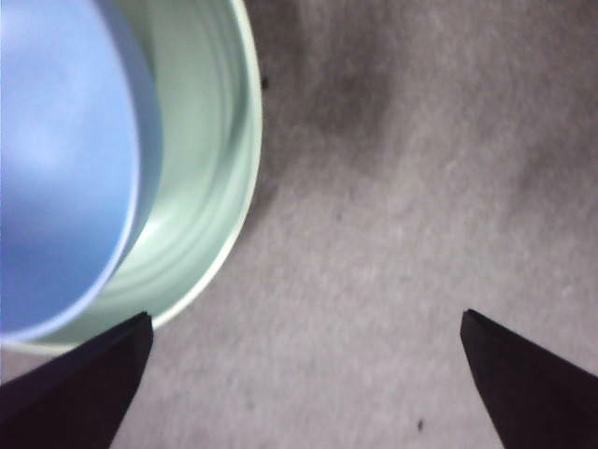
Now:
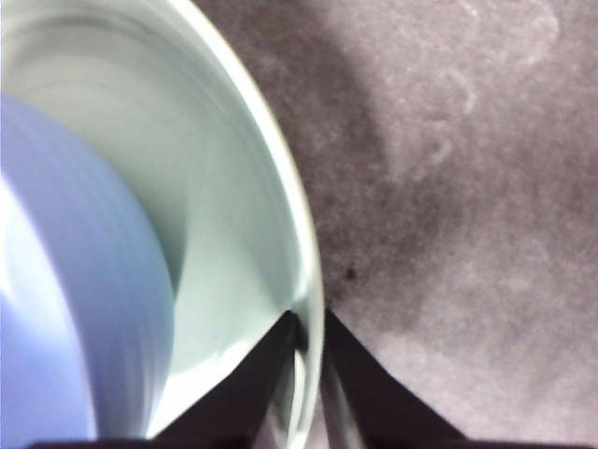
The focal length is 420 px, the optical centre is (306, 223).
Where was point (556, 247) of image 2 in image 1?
[402, 38]
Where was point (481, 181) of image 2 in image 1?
out of view
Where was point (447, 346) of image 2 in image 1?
[340, 127]
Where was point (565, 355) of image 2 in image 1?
[415, 117]
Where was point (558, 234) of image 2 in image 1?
[402, 28]
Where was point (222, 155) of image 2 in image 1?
out of view
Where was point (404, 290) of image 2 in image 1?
[307, 89]
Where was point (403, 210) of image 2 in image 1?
[301, 25]
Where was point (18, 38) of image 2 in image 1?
out of view
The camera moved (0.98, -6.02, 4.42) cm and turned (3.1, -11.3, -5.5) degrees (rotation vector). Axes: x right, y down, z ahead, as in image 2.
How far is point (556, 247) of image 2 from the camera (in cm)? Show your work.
Match in image 1: (402, 38)
Lens distortion: small
Corrected for the turn = (402, 38) rotated by (-3.1, 11.3, 5.5) degrees = (509, 67)
Disparity in y = 67 - 247 = -180 px
Pixels from centre = 67 - 223 = -156 px
Depth = (focal length × move down - pixels from centre × move ahead) / disparity = (420 × (-6.02) - (-156) × 4.42) / (-180) = (-2528.4 - (-689.52)) / (-180) = -1838.88 / (-180) = 10.2 cm
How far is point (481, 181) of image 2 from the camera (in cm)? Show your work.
Match in image 1: out of view, so can't triangulate
Depth by eye ≈ 10.6 cm
